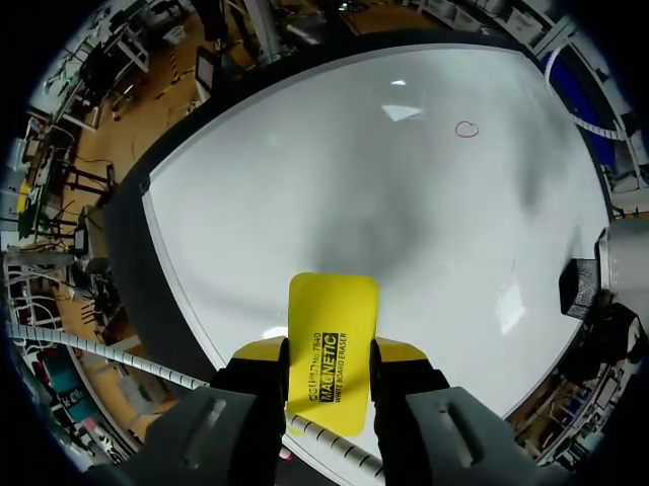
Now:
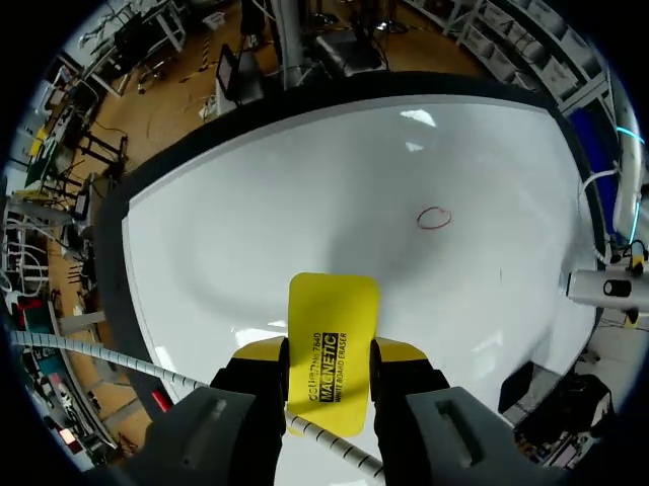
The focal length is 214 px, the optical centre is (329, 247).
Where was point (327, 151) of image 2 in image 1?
[365, 85]
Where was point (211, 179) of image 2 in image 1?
[254, 122]
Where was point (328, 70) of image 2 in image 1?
[305, 53]
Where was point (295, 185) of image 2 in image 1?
[347, 111]
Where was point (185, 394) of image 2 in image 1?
hidden
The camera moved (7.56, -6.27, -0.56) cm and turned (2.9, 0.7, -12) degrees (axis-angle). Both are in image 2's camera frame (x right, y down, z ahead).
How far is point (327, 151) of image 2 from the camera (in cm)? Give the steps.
Same point in image 1: (365, 85)
Lens distortion: too large to triangulate
Depth by eye: about 20.0 cm
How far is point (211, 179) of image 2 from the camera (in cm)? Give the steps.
Same point in image 1: (254, 122)
Lens distortion: too large to triangulate
Depth by eye: about 19.9 cm
